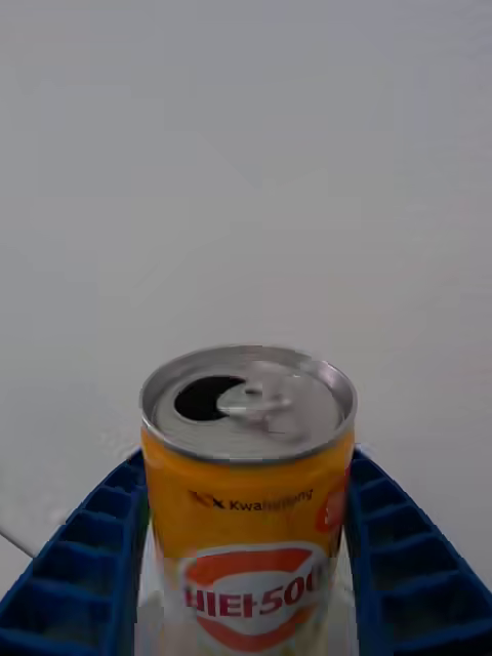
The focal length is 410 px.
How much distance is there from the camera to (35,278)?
37.3 cm

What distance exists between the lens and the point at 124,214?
0.315 metres

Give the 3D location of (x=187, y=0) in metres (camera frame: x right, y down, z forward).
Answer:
(-0.034, -0.207, 0.249)

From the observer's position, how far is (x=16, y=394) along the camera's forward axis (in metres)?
0.443

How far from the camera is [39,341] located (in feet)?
1.311

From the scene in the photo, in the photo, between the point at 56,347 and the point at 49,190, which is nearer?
the point at 49,190

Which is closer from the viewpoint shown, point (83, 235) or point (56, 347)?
point (83, 235)

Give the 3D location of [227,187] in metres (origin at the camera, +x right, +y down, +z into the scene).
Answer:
(-0.010, -0.099, 0.277)

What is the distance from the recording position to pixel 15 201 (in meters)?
0.352

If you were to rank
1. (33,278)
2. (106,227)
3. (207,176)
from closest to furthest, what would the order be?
(207,176) → (106,227) → (33,278)

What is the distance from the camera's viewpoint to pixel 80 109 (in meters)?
0.302

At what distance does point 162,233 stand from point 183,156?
0.190 feet

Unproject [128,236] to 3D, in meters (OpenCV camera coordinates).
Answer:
(-0.090, -0.075, 0.320)

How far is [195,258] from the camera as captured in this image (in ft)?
0.996

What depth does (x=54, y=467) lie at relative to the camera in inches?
18.20

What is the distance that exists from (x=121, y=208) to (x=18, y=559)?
1.640 ft

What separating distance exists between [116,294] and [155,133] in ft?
0.433

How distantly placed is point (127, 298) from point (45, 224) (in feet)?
0.327

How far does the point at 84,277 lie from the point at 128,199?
8.5 centimetres

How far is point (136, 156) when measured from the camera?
0.296 metres

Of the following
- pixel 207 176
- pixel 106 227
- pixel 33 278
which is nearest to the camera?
pixel 207 176

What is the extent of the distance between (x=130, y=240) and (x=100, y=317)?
80 mm

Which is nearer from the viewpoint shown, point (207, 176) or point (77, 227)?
point (207, 176)
